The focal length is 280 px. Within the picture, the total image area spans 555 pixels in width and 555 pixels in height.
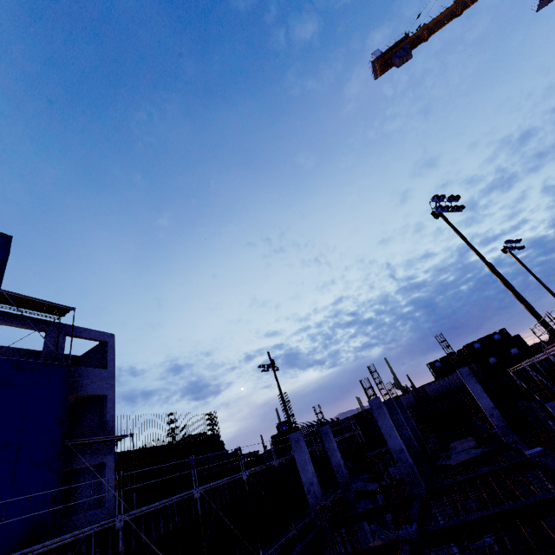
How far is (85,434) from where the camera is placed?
54.3ft

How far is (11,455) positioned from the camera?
12203 millimetres

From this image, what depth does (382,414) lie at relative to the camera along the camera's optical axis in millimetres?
14086

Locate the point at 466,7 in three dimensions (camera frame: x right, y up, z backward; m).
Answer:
(29.87, 42.59, -43.75)

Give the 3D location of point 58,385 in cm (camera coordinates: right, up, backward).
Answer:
(-1193, -588, -1512)

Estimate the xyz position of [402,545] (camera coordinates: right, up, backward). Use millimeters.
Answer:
(3595, -7700, -7961)

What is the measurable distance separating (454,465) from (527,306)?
10.2 m

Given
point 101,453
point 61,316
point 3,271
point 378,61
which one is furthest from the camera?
point 378,61

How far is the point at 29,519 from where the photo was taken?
38.2 feet

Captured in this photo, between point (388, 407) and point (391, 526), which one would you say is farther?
point (391, 526)

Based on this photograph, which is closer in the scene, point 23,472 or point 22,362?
point 23,472

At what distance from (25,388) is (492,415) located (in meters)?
25.0

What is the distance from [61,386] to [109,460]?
18.8ft

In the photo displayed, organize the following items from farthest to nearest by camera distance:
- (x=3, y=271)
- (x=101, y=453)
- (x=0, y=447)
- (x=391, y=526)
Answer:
(x=391, y=526) → (x=101, y=453) → (x=3, y=271) → (x=0, y=447)

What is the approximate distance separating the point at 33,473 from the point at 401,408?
76.0ft

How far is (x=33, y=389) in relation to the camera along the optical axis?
1407 centimetres

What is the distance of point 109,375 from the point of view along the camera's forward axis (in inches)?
777

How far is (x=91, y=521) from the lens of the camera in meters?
14.7

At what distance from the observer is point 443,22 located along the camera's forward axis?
147 ft

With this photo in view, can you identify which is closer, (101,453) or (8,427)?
(8,427)

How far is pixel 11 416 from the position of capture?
42.2ft

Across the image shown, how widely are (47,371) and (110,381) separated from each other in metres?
5.13

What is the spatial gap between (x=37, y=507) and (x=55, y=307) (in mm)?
10643
